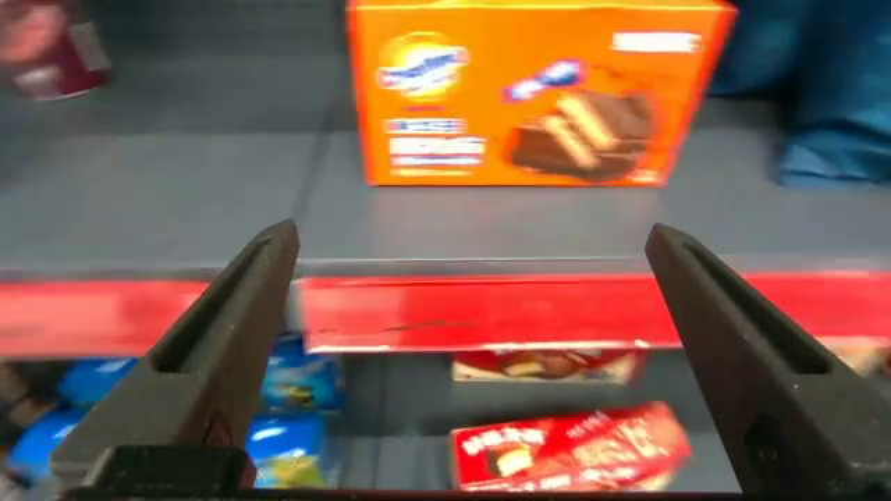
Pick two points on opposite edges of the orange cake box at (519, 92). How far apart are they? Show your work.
Real size ≈ 18.0 cm
Edge pixels: (357, 92), (702, 92)
Size in pixels = 702 - 357 = 345 px
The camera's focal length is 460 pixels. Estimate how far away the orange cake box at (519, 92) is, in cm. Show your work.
Distance = focal length * real size / size in pixels = 460 * 18.0 / 345 = 24.0 cm
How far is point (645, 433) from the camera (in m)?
0.482
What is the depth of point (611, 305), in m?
0.236
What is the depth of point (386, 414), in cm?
61.2
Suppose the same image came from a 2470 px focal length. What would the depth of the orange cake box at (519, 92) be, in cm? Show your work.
Distance = focal length * real size / size in pixels = 2470 * 18.0 / 345 = 128.9 cm
